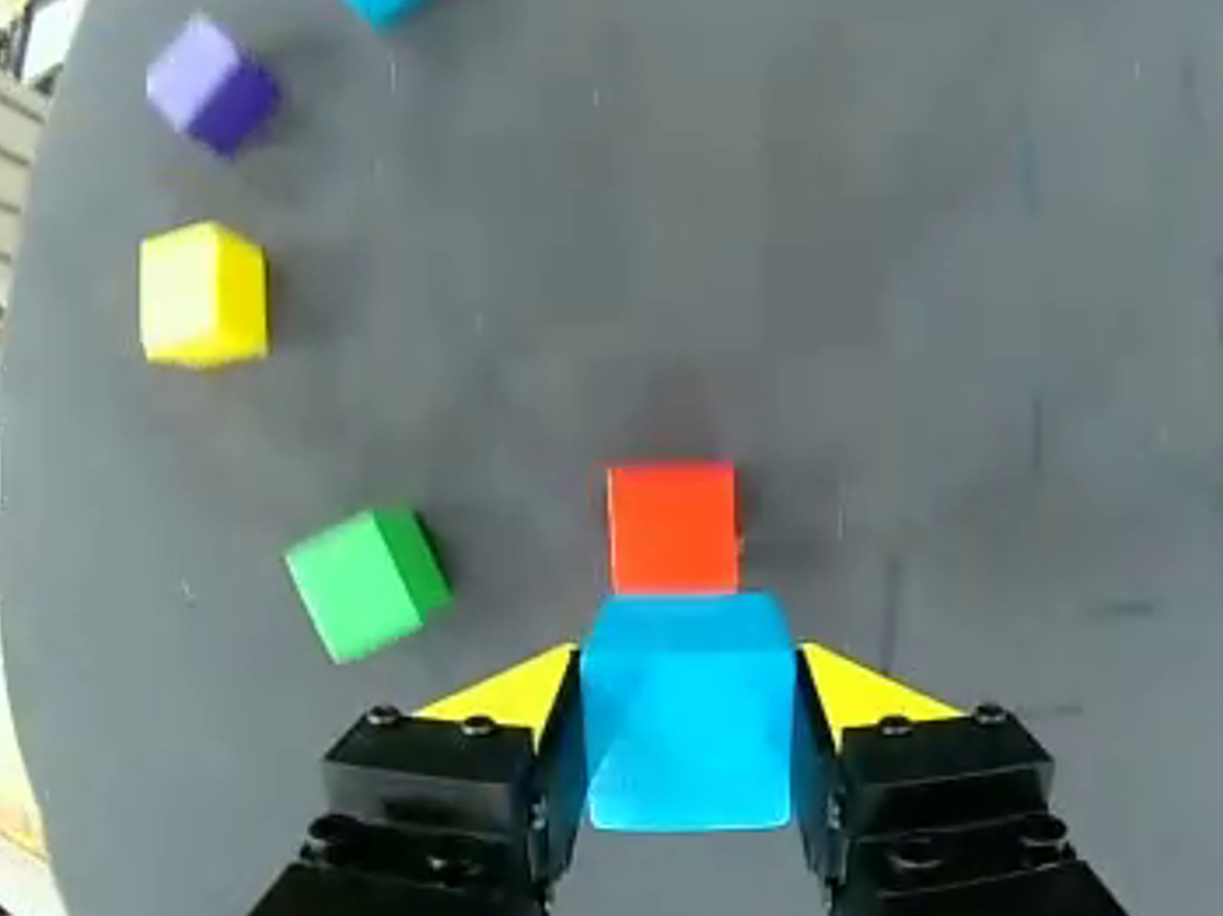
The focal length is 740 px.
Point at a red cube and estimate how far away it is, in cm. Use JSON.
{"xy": [672, 529], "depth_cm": 17.5}
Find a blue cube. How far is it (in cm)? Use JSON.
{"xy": [693, 711], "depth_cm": 10.3}
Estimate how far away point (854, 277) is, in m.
0.21
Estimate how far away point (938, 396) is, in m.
0.21
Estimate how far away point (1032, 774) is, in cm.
7.3
